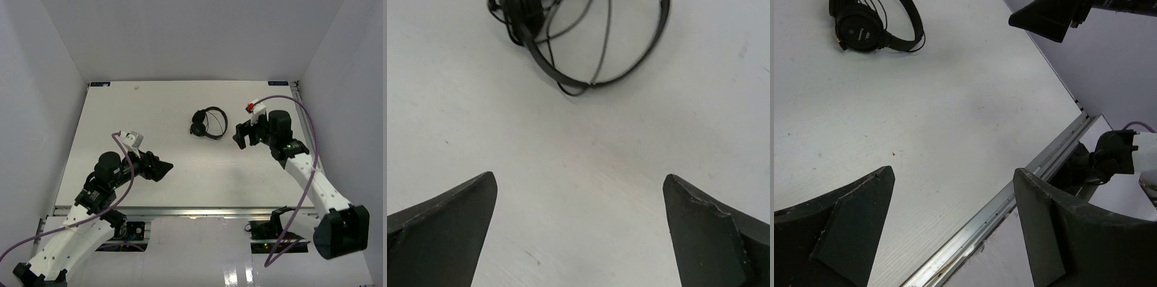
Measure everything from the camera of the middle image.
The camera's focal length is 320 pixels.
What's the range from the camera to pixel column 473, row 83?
34.7 centimetres
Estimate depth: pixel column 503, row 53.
35.2 centimetres
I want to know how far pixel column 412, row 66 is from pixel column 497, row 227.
20.0 centimetres
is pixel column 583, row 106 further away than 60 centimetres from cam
no
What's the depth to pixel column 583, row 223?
31.5 centimetres
